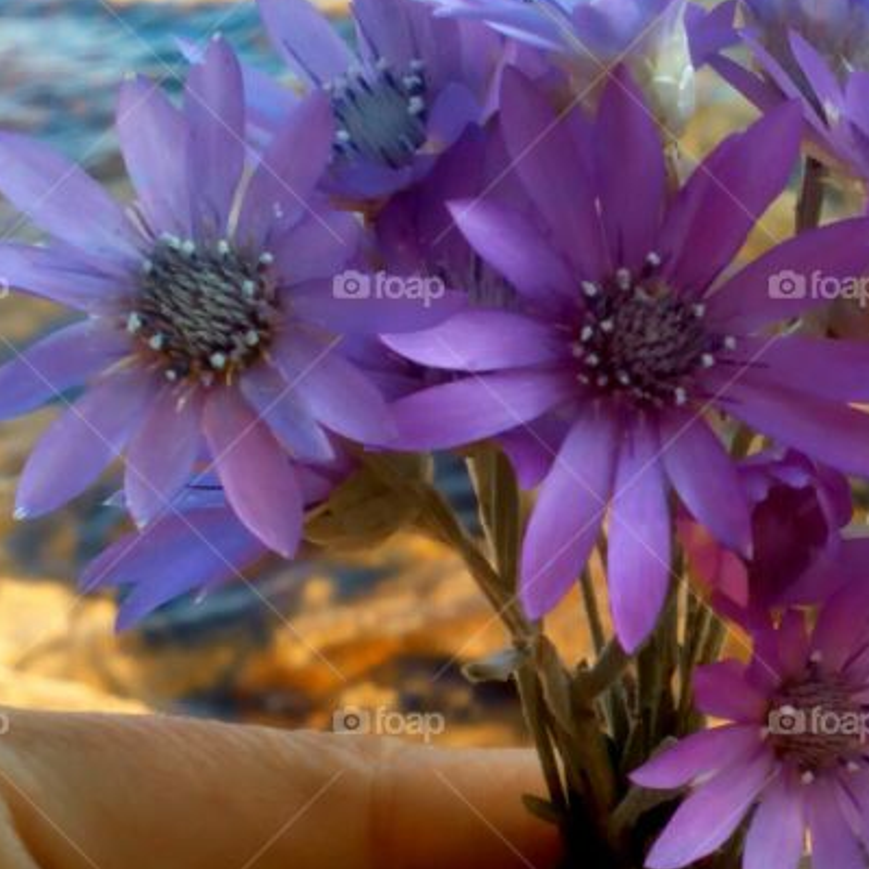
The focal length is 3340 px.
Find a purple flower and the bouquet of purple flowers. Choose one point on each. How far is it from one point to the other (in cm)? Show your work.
Purple flower: pixel (650, 343), depth ≈ 26.5 cm
Bouquet of purple flowers: pixel (791, 406), depth ≈ 26.3 cm
Difference in the image plane ≈ 1.2 cm
Depth difference = 26.5 − 26.3 = 0.2 cm
Total distance = √(difference in the image plane² + depth difference²) = √(1.2² + 0.2²) = 1.2 cm
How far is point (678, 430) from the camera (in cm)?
26.3
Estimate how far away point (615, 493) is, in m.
0.262
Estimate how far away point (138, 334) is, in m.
0.271
